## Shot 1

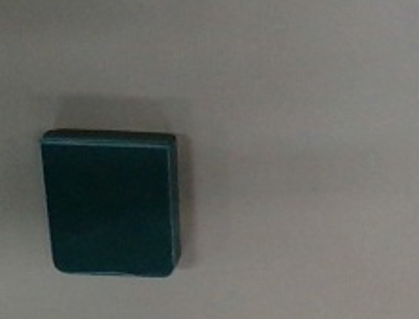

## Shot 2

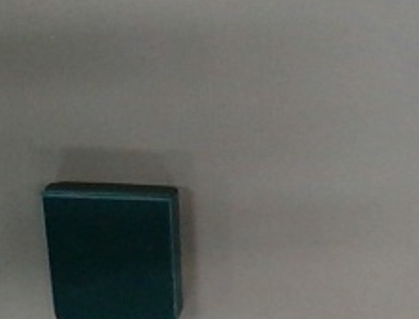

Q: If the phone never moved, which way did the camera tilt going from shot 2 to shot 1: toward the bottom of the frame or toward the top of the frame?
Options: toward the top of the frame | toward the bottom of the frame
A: toward the bottom of the frame
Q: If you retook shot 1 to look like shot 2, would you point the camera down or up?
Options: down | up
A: up
